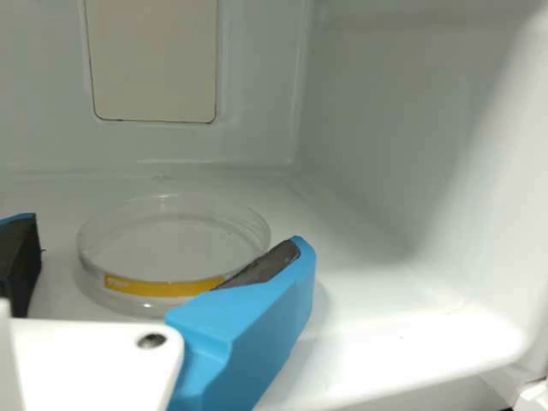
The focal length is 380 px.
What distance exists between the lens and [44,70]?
28.5cm

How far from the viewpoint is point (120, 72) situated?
0.302m

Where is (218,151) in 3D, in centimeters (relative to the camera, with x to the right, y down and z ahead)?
(-4.9, -4.8, 34.5)

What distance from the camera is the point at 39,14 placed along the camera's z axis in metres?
0.270

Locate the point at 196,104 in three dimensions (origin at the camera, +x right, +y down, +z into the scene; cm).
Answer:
(-6.5, -8.6, 32.8)

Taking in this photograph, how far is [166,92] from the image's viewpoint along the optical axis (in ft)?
1.044

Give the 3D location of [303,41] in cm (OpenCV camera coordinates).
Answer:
(2.5, -13.9, 33.0)

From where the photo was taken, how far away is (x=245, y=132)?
1.137ft

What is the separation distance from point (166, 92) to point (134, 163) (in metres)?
0.064

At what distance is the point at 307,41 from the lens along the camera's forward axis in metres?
0.334

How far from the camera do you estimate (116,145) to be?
317 millimetres

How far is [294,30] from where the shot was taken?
32.9 cm

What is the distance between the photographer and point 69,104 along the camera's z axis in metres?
0.298
